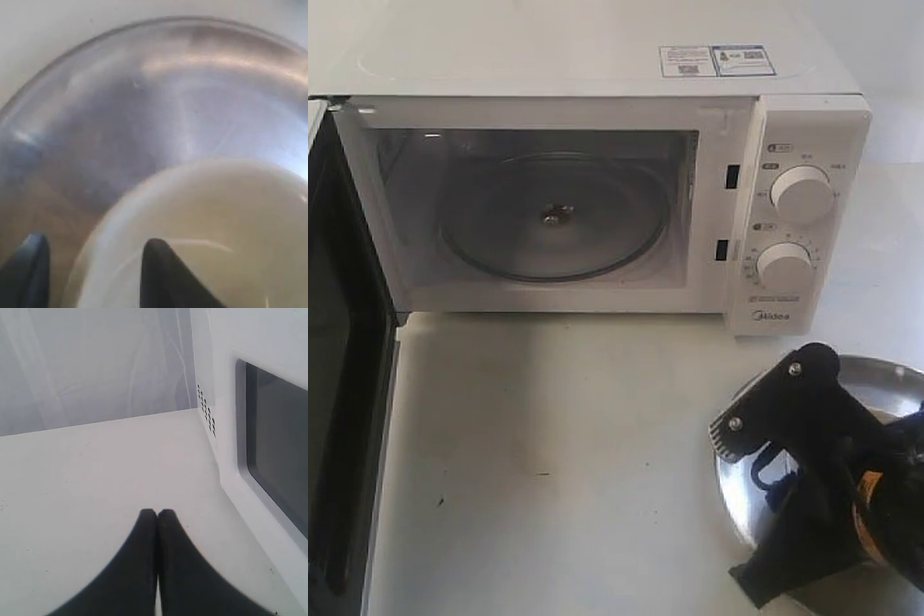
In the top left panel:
**Question:** Does the steel tray near (151,110) lie on the left-hand or right-hand side of the gripper?
**Answer:** right

**Question:** Compute the distance along the gripper's forward axis from the finger tips to the steel tray near (151,110). (Unit: cm) Number only.
**Answer:** 8.9

